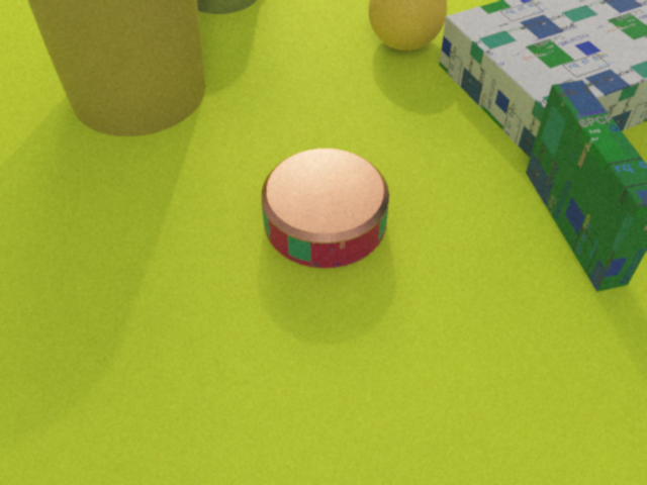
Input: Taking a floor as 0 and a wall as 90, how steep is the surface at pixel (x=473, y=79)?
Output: approximately 90°
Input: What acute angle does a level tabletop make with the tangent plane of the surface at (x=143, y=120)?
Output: approximately 86°
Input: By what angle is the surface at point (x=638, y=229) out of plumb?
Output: approximately 0°
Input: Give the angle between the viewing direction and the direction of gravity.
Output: approximately 40°
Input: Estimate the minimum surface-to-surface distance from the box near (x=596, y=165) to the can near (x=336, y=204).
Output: approximately 4.4 in
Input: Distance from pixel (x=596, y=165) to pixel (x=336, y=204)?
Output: approximately 6.3 in
